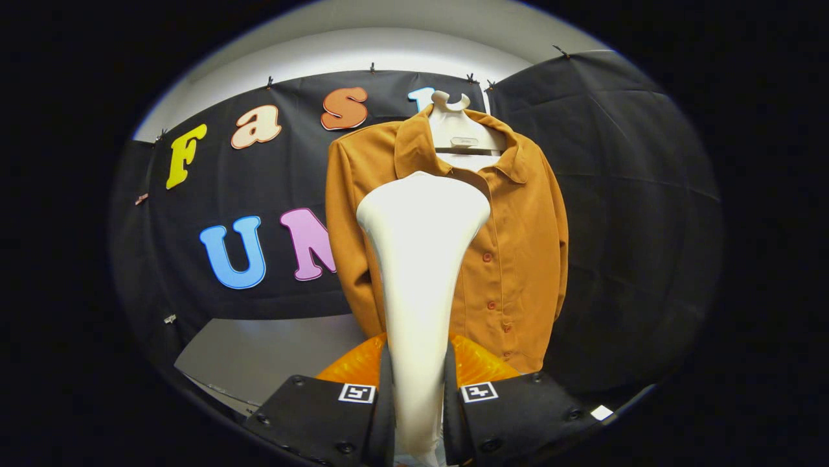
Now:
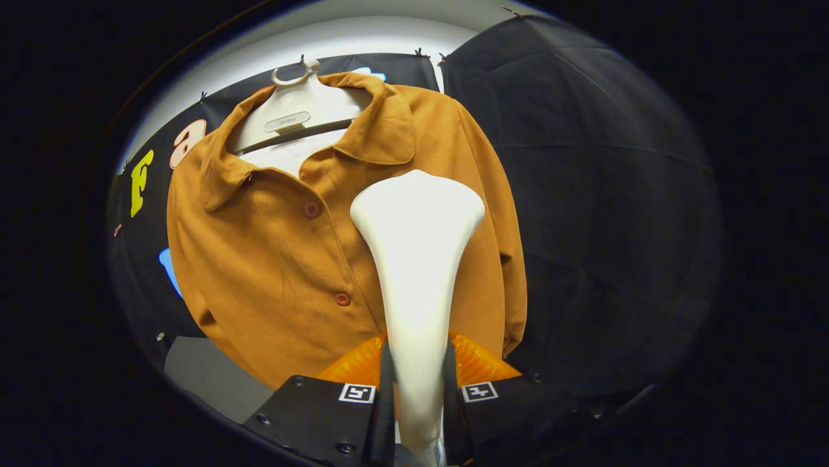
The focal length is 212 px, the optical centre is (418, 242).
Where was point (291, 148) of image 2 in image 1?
[466, 159]
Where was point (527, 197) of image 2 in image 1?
hidden
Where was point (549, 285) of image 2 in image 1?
[571, 286]
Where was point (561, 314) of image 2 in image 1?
[580, 310]
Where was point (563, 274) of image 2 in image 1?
[583, 276]
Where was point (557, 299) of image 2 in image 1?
[577, 297]
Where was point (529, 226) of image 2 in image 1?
hidden
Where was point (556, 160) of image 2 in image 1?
[582, 187]
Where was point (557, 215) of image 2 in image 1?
[580, 230]
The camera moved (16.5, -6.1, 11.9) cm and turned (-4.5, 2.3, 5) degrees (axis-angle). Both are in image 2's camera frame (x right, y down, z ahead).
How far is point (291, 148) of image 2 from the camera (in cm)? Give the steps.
Same point in image 1: (466, 159)
Lens distortion: too large to triangulate
Depth by eye ≈ 16.5 cm
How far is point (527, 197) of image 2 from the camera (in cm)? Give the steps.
Same point in image 1: hidden, so can't triangulate
Depth by eye ≈ 60.5 cm
